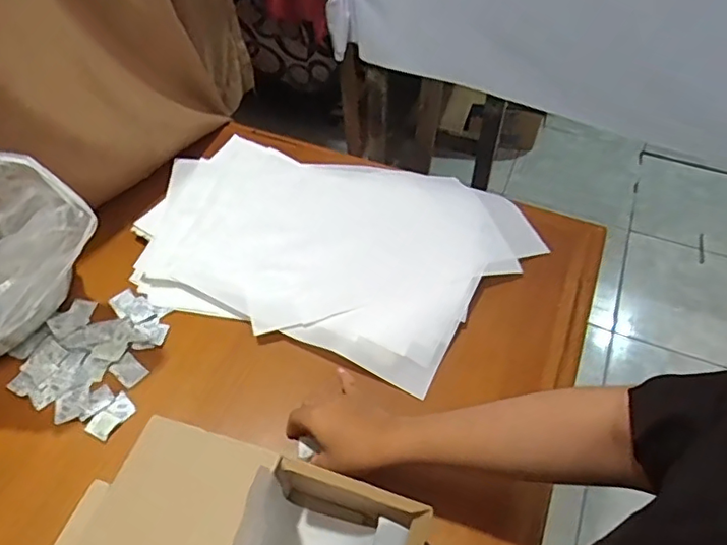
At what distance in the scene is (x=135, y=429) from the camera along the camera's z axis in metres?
0.624

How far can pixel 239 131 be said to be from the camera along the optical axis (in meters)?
0.905

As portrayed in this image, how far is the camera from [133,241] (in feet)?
2.483

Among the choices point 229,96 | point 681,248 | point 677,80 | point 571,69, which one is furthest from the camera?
point 681,248

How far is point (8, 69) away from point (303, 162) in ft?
1.275

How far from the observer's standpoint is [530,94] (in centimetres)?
101.5

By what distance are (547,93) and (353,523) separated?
0.769 m

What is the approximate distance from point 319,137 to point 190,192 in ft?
4.115

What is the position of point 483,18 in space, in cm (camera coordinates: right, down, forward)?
(18.4, -39.0, 89.7)

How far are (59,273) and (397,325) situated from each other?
0.353m

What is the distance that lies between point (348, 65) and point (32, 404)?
2.515 feet

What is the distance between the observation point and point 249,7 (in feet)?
5.544

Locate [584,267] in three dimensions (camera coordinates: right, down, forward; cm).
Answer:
(27.7, -0.6, 73.6)

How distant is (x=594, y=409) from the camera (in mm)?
428

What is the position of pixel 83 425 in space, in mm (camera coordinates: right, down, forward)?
(-300, 164, 617)

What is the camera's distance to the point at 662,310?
1.562m

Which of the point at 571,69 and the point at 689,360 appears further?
the point at 689,360

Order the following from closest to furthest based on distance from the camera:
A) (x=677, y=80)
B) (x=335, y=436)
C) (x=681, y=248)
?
(x=335, y=436) < (x=677, y=80) < (x=681, y=248)

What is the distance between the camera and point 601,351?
1.489m

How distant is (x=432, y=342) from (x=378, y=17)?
0.618 meters

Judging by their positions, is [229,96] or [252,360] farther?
[229,96]

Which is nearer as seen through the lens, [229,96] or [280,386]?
[280,386]

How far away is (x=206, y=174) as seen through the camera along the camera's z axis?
2.712ft
